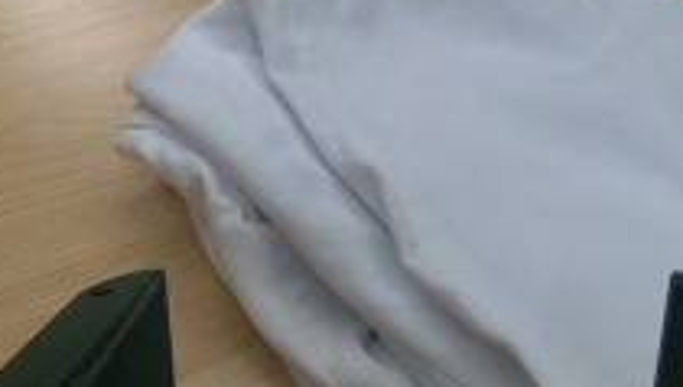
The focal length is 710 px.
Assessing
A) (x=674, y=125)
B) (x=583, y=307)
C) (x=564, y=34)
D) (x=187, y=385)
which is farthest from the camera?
(x=564, y=34)

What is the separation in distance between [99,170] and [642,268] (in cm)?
15.2

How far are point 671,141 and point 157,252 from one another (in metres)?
0.144

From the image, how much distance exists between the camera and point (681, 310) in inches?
3.52

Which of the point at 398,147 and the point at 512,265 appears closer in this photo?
the point at 512,265

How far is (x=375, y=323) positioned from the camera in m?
0.151

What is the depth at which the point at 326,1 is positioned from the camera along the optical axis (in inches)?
7.97

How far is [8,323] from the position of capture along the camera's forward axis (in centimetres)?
17.4

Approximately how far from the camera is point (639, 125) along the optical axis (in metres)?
0.199

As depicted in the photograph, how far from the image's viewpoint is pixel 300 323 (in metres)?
0.159

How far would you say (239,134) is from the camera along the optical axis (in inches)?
6.76

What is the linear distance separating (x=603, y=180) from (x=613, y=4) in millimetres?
81

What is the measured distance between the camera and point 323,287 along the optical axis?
0.536 ft

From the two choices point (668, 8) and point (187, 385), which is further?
point (668, 8)

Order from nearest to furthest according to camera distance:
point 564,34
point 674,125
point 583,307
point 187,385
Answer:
1. point 583,307
2. point 187,385
3. point 674,125
4. point 564,34

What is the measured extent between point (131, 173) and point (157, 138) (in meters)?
0.036

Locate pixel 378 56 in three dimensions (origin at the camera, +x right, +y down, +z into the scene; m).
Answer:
(0.011, -0.038, 0.205)

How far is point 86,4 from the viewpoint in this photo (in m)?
0.268

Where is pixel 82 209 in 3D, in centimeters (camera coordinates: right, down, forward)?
(-7.3, 0.5, 20.0)

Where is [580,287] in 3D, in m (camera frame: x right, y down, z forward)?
(0.051, 0.020, 0.147)

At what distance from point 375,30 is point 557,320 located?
4.26 inches

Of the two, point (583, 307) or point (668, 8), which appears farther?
point (668, 8)
